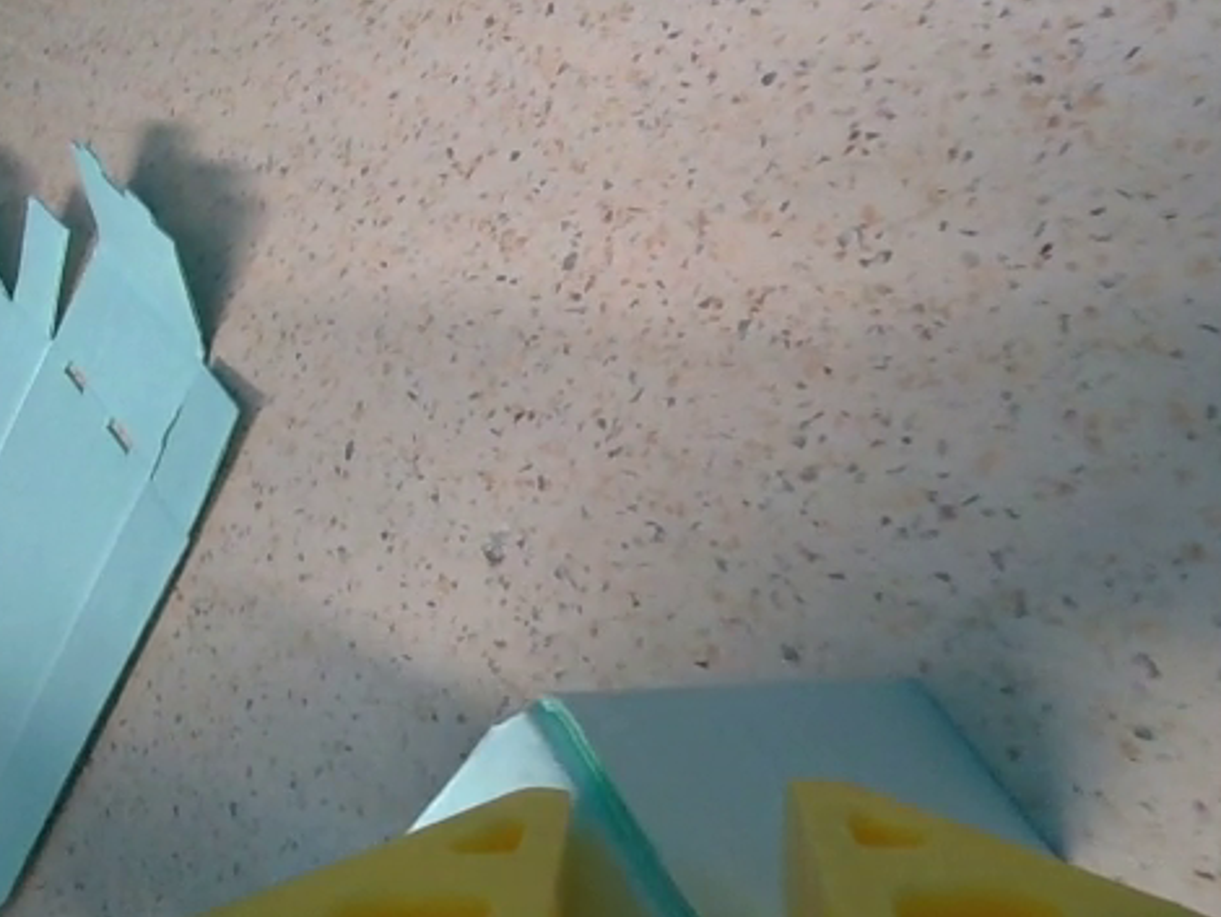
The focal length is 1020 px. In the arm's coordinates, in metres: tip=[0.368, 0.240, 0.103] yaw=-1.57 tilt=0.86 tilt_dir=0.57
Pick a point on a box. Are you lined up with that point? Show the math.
Box: at (746, 749)
Where the gripper would land, going straight down: (686, 837)
Offset right in the image ≈ -0.008 m, after correcting for the viewing angle (in raw pixels, the point is right of the landing spot)
Offset up in the image ≈ 0.007 m
Image right, in the arm's axes = (cos(yaw), sin(yaw)) = (cos(-1.57), sin(-1.57)) = (0.001, -1.000)
Image up, in the arm's axes = (-sin(yaw), cos(yaw)) = (1.000, 0.001)
Move = offset right × image right + offset up × image up = -0.008 × (0.001, -1.000) + 0.007 × (1.000, 0.001) = (0.007, 0.008) m
Goal = tip + move = (0.368, 0.240) + (0.007, 0.008) = (0.375, 0.248) m
Length of the move = √(0.007² + 0.008²) = 0.011 m
Lined up (within 0.02 m)? 0.011 < 0.02, so yes
